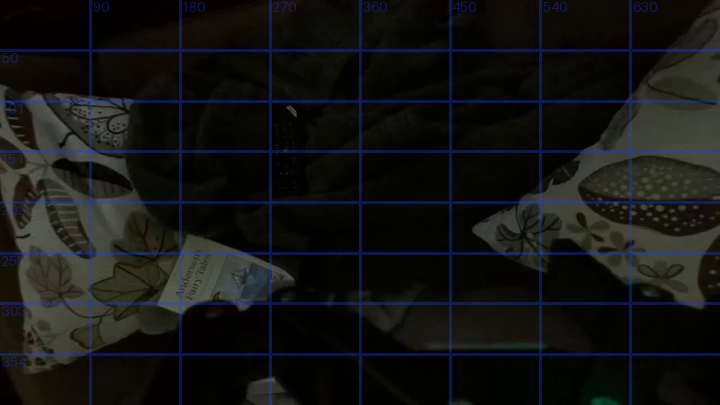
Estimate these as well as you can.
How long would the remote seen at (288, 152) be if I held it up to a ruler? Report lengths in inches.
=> 5.9
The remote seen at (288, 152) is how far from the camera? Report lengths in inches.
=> 26.7
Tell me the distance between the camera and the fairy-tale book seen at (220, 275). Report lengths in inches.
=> 26.0
